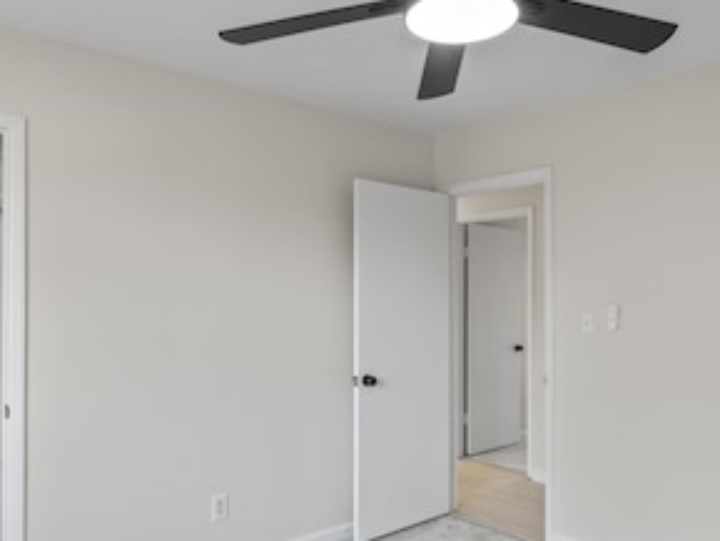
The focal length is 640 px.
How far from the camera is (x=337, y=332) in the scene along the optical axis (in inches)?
142

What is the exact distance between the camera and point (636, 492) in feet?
9.74

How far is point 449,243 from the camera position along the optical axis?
13.1ft

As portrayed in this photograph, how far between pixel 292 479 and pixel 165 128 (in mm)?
1869

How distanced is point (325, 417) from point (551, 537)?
1.39 m

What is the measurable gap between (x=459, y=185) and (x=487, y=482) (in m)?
2.20

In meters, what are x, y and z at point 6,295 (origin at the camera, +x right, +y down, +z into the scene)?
(-1.37, 0.11, 2.63)

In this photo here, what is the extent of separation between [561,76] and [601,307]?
1154 mm

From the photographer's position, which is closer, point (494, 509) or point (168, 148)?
point (168, 148)

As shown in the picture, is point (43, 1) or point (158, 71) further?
point (158, 71)

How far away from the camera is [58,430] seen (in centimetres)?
270

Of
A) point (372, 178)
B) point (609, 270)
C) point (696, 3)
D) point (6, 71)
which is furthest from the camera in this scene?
point (372, 178)

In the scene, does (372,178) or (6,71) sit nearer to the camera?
(6,71)

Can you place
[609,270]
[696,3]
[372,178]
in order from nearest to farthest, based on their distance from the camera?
[696,3]
[609,270]
[372,178]

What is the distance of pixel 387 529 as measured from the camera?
11.7 feet

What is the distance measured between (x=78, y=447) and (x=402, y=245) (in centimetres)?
194

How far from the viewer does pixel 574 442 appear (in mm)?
3248

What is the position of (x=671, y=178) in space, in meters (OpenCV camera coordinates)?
(1.47, -0.43, 2.91)

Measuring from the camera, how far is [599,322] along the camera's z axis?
3.17m

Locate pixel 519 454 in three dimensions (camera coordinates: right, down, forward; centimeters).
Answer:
(140, 160, 536)

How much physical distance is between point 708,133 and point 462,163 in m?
1.51

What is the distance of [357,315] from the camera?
3.51 metres

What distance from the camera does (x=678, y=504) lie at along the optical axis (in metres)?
2.81
